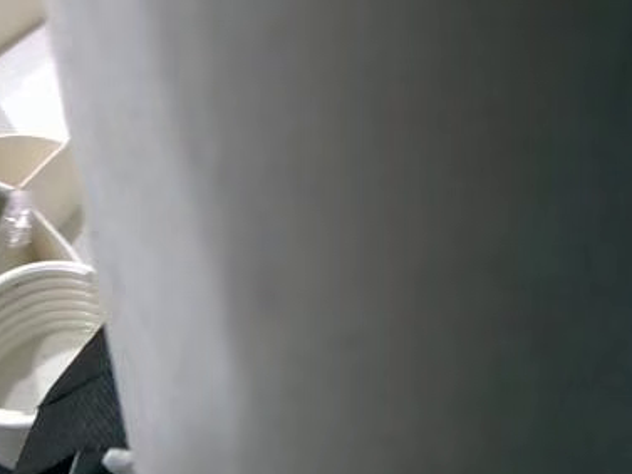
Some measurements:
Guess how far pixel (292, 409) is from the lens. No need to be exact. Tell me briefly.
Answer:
Around 6 cm.
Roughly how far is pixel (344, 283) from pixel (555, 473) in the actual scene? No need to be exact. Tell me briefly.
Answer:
About 3 cm apart.
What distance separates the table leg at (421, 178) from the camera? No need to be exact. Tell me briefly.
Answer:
I'd say 5 cm.
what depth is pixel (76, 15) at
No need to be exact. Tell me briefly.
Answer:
It's 6 cm away.
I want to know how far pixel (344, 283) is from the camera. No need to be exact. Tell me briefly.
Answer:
Roughly 6 cm from the viewpoint.
